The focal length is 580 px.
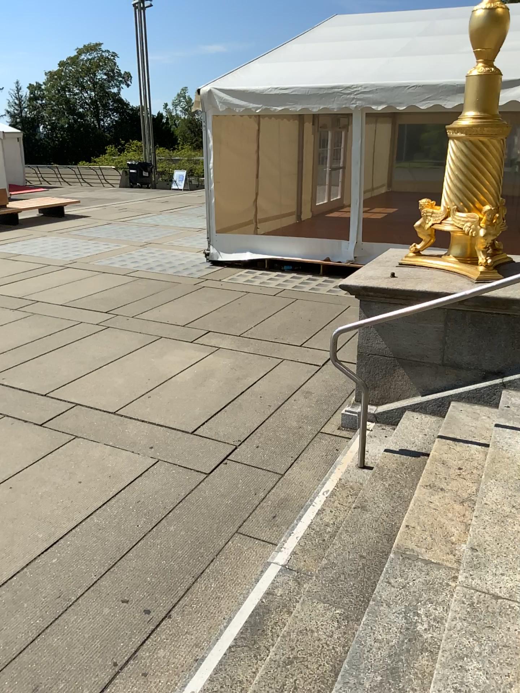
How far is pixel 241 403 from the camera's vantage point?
4.72 meters

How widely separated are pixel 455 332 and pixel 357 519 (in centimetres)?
158

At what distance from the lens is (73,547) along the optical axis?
10.2ft

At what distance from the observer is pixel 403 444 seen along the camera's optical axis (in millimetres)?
3686

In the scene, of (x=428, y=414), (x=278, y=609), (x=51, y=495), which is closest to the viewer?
(x=278, y=609)

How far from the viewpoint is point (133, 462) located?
3.94 m

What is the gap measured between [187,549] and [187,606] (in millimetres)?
408

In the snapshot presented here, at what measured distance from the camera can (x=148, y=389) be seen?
4.91 metres

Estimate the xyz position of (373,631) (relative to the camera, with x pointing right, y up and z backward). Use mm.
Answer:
(413, -1050, -2070)

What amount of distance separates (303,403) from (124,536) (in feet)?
6.50

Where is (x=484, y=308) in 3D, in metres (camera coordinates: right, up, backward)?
(1.46, 0.20, -3.73)

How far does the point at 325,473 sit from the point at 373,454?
1.11 feet

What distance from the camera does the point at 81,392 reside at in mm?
4871

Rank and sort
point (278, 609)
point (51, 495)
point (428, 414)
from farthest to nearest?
point (428, 414) > point (51, 495) > point (278, 609)

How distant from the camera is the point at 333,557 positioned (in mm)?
2725

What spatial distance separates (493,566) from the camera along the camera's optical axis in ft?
7.12

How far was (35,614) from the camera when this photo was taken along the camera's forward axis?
268cm

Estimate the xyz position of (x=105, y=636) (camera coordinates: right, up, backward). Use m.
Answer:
(-0.68, -1.32, -2.56)

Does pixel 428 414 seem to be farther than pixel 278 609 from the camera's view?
Yes

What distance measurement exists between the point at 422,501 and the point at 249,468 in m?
1.31

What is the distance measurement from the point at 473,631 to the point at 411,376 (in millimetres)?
2312
